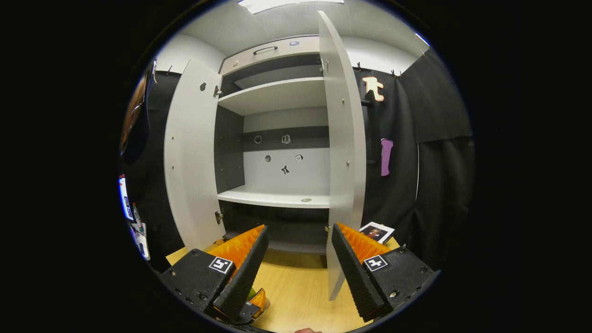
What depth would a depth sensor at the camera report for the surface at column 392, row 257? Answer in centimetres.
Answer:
6.4 cm
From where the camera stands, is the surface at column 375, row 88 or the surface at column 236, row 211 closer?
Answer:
the surface at column 236, row 211
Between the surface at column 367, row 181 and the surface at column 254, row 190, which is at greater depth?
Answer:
the surface at column 367, row 181
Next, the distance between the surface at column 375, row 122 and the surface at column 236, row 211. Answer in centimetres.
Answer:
104.8 cm
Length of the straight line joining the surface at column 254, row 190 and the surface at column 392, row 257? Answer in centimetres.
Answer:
66.2 cm
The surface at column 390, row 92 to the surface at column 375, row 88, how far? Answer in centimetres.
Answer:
14.3 cm
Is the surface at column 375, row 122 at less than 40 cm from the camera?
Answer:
no
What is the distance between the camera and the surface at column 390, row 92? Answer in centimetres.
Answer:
82.9 cm
